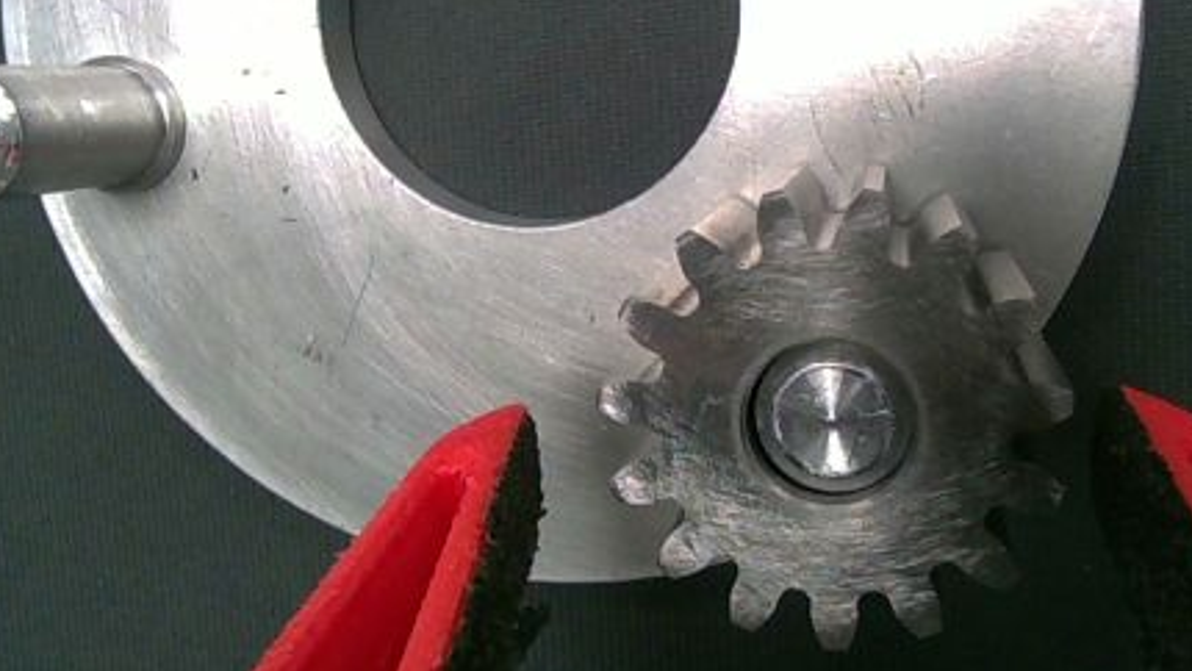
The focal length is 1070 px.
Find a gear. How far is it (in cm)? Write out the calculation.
Pixel: (849, 375)
Edge pixels: (743, 241), (939, 605)
Size in the image = √((939 − 743)² + (605 − 241)²) = 413 px
True size ≈ 3.6 cm
Distance = focal length × true size / size in the image = 1070 × 3.6 / 413 = 9.3 cm
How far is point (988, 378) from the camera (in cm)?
8.9
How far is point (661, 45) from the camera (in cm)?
12.5
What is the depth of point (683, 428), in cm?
9.3
